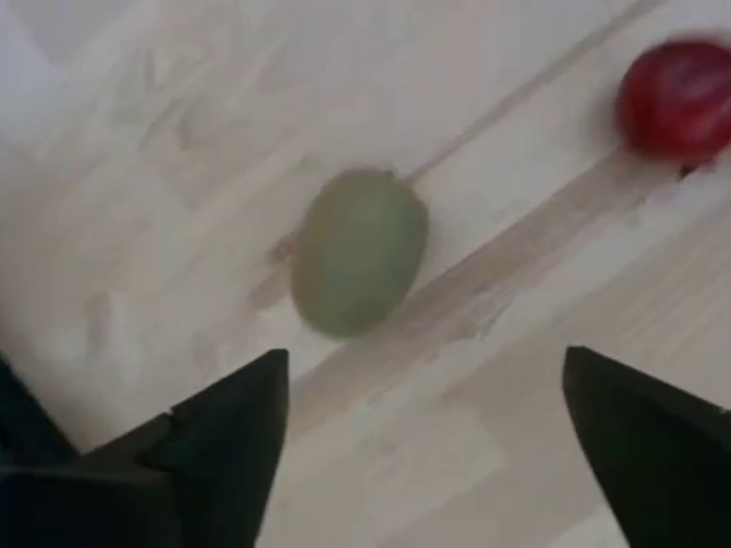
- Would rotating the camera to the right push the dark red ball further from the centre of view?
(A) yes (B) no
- B
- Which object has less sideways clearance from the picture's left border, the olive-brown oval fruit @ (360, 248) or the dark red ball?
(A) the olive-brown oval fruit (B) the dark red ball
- A
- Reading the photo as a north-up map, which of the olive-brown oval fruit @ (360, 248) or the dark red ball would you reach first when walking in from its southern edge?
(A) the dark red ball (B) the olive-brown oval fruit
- B
